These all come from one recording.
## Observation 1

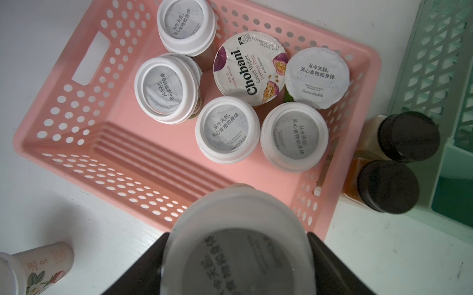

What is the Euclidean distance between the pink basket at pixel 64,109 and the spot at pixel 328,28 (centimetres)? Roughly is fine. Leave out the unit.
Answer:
39
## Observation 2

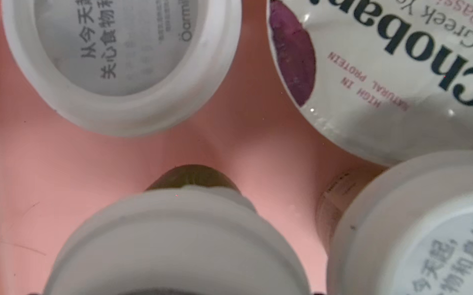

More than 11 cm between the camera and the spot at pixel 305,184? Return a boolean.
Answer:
True
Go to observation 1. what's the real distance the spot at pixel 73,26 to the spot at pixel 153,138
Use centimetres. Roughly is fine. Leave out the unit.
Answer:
24
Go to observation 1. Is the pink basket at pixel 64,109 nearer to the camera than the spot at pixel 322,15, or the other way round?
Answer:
pink basket at pixel 64,109
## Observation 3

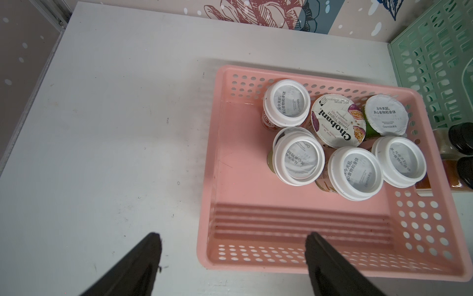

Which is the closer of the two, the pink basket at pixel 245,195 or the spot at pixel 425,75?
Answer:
pink basket at pixel 245,195
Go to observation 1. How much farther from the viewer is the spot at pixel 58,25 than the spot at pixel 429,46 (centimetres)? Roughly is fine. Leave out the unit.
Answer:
5
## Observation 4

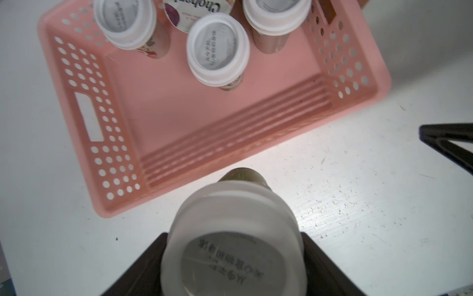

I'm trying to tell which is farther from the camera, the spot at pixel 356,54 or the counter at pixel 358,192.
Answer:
counter at pixel 358,192
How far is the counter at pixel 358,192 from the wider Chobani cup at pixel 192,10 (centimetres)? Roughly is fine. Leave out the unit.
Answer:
32
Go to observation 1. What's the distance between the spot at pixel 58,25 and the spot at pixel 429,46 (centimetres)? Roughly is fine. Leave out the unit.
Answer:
60
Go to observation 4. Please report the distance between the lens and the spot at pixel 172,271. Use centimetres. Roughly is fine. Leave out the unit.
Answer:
7
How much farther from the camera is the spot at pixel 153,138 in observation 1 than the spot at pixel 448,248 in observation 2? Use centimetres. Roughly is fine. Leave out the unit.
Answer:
15
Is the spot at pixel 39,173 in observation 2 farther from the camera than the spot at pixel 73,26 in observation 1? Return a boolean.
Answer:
False
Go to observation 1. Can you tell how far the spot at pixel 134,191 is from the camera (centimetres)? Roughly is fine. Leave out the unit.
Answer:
19
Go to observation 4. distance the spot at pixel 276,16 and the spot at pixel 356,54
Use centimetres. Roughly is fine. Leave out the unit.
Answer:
8
